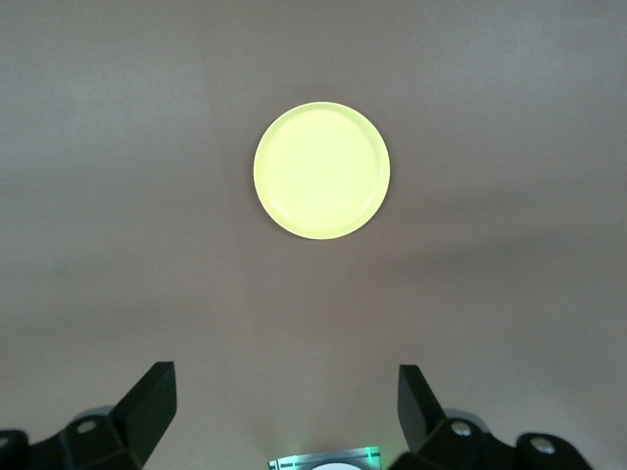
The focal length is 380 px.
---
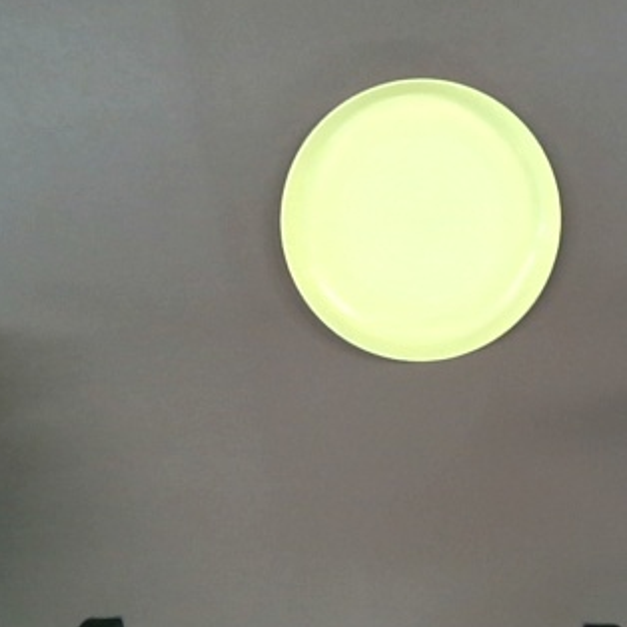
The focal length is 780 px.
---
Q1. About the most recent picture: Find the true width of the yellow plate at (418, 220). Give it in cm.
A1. approximately 18.6 cm

